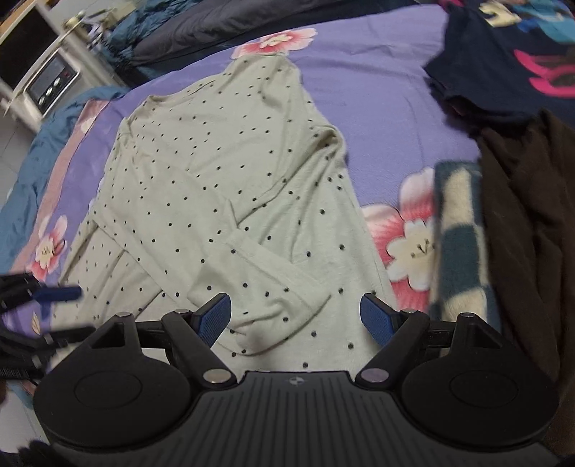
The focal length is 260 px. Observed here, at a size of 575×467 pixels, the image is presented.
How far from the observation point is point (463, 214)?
0.155 metres

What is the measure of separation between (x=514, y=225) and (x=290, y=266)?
178 mm

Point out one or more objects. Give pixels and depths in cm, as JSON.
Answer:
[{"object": "purple floral bedsheet", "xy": [377, 82], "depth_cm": 27.6}]

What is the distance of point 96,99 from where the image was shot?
1.823 feet

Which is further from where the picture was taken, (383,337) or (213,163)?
(213,163)

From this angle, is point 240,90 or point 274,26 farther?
point 274,26

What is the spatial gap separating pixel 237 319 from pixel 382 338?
14.6 cm

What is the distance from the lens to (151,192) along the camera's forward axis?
299 millimetres

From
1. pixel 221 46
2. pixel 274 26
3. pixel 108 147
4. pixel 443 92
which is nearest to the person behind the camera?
pixel 443 92

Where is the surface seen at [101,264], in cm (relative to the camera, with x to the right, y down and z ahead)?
(-26.1, 3.6, 29.1)

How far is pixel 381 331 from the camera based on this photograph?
0.106 metres

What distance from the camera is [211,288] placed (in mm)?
230

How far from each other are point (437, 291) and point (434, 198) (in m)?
0.099

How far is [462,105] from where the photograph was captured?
0.215 metres

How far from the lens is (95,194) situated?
363 mm

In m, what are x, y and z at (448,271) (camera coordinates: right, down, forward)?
(0.096, 0.021, 0.148)

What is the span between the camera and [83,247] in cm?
32.2

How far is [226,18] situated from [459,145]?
0.855m
